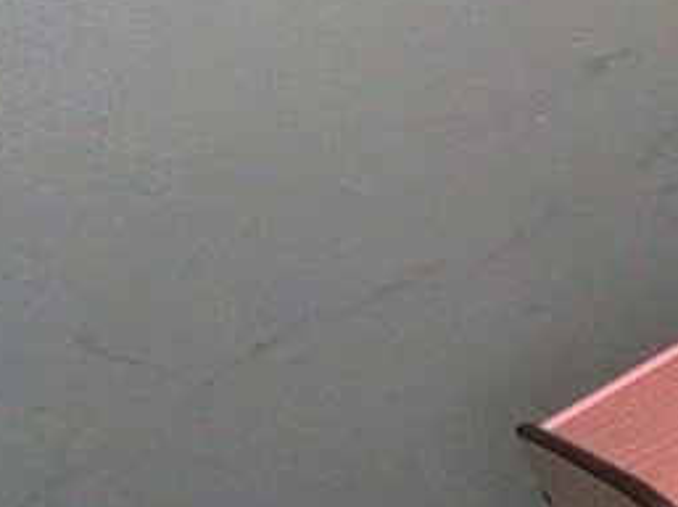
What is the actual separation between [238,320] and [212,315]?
0.035ft

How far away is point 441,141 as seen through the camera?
43.2 cm

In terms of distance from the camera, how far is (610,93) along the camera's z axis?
445mm

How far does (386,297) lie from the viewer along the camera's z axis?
1.435 feet

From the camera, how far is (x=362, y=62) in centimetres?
42.0

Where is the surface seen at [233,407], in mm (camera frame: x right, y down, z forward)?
(-42, 63, 431)

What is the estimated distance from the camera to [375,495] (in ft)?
1.476

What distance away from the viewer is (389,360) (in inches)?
17.40

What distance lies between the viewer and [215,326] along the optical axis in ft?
1.393

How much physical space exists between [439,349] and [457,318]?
16 mm

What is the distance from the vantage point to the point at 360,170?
1.400 feet

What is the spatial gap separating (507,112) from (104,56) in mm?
161

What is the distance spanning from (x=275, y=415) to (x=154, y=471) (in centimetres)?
5.2

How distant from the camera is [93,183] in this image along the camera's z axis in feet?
1.336

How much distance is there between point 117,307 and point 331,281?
0.274 feet

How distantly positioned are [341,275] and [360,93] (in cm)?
7.4

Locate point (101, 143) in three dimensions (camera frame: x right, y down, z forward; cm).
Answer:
(-8.7, -4.1, 40.5)

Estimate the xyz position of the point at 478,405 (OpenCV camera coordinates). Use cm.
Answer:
(6.2, 6.7, 45.4)
